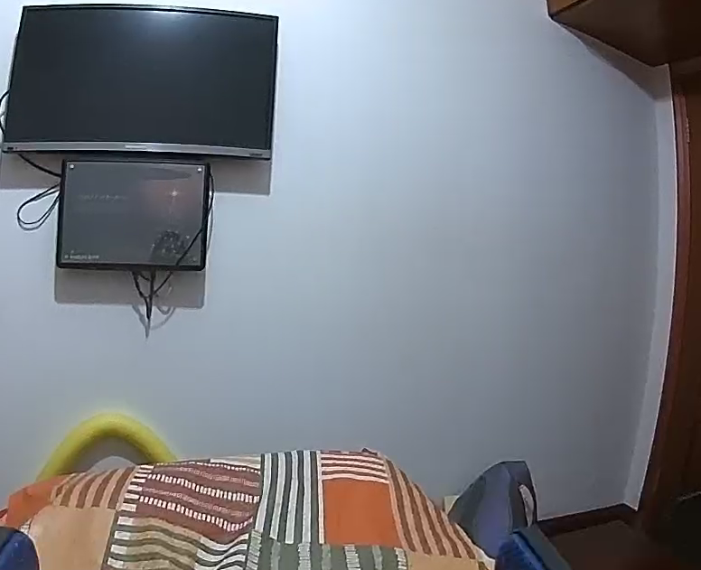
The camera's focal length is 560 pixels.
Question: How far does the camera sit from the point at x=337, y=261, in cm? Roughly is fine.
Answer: 161 centimeters

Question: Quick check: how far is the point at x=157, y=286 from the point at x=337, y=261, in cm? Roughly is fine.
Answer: 51 centimeters

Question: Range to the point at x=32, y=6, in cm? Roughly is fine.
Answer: 121 centimeters

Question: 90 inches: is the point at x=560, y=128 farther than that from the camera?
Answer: no

